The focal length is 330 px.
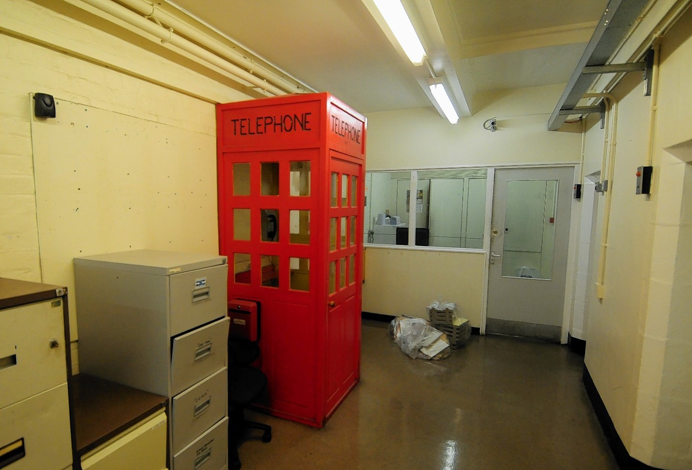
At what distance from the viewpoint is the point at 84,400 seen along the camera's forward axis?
1.57m

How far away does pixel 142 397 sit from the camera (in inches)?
62.7

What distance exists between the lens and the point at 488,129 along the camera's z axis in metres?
4.18

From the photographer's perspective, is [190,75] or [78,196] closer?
[78,196]

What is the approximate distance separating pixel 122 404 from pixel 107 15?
204 cm

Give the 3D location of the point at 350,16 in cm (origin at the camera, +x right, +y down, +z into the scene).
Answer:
(3, -155, 235)

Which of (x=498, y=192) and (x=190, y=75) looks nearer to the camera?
(x=190, y=75)

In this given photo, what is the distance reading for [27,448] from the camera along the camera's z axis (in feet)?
3.53

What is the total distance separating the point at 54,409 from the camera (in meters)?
1.14

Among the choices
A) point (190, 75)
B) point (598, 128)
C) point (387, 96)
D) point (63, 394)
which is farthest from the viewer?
point (387, 96)

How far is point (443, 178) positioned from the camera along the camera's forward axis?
4.56 metres

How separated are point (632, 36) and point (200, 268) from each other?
3.07 m

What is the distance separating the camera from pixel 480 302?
4.37m

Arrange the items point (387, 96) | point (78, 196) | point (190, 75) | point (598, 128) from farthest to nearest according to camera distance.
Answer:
point (387, 96) > point (598, 128) > point (190, 75) > point (78, 196)

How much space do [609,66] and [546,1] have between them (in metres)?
0.64

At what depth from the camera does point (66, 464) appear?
1.19 meters

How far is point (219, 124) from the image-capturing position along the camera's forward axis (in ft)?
8.74

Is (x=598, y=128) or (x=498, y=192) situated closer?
(x=598, y=128)

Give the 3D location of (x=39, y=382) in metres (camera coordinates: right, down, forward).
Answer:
(-1.03, 0.50, 1.10)

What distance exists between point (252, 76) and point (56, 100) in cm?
148

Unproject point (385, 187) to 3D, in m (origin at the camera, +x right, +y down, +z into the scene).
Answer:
(0.59, -0.72, 4.93)

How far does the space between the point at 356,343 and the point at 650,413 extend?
205cm

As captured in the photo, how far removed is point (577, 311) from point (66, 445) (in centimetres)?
464
